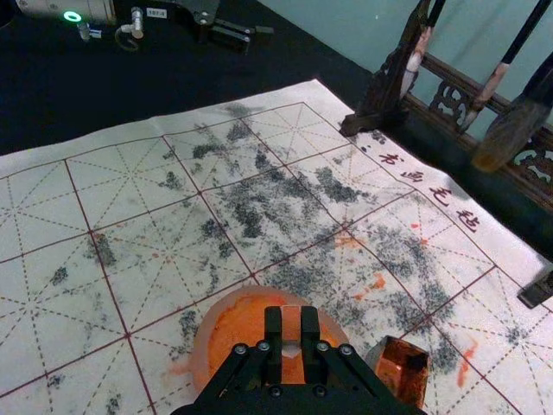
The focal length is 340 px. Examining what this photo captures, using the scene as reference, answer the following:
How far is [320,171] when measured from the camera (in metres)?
0.369

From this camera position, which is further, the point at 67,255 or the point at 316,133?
the point at 316,133

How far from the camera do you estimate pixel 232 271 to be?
0.903 feet

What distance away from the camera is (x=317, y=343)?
138 millimetres

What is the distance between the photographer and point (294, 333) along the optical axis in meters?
0.150

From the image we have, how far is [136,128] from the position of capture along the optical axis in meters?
0.384

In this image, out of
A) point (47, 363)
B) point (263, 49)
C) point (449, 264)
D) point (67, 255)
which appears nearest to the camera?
point (47, 363)

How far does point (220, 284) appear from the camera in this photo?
26.6cm

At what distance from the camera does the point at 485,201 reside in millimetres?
359

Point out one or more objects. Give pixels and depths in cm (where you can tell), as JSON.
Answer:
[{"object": "orange ink dish", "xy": [228, 334]}, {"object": "small open brown box", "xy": [403, 372], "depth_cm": 21.5}, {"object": "small block", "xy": [291, 323], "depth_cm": 15.1}]

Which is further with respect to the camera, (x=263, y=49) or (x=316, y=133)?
(x=263, y=49)

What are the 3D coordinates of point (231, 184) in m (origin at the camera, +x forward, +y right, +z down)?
(0.340, -0.043, -0.023)

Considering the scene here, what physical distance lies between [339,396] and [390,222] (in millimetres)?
245

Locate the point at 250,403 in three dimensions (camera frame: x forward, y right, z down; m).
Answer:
(0.096, -0.007, 0.056)

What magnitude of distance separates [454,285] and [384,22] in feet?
1.338

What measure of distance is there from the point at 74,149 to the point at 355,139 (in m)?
0.314

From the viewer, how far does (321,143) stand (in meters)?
0.404

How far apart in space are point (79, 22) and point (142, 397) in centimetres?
32.0
